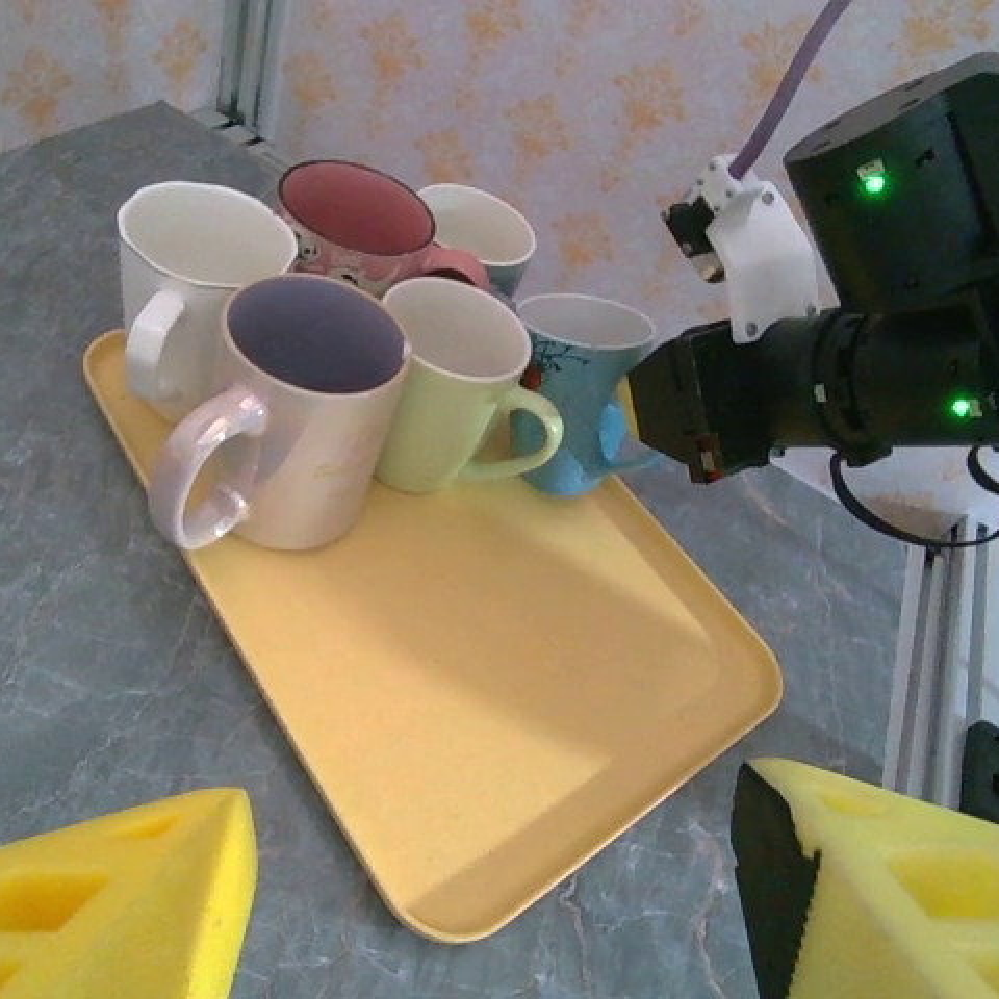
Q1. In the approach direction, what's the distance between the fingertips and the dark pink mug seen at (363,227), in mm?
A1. 405 mm.

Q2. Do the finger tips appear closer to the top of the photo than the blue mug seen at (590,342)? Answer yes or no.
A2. No.

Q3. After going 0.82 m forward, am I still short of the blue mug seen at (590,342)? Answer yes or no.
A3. No.

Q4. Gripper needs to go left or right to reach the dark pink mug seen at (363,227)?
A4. Left.

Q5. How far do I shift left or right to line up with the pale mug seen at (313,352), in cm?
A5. 9 cm left.

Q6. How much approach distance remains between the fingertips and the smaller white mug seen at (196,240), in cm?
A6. 36 cm.

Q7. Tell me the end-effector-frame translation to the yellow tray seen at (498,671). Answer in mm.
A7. 4 mm right, 192 mm down, 274 mm forward.

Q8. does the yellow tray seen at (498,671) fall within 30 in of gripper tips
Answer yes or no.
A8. Yes.

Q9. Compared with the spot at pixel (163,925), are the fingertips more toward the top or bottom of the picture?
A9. Top.

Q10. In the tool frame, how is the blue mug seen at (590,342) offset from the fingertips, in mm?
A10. 56 mm right, 53 mm down, 405 mm forward.

